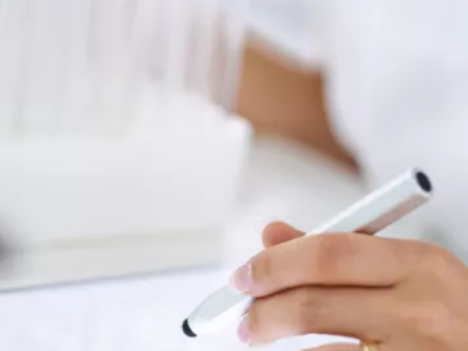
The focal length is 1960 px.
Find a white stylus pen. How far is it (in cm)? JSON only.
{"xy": [343, 223], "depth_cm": 67.7}
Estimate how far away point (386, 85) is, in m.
0.962
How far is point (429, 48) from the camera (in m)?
0.933
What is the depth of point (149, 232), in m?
0.876
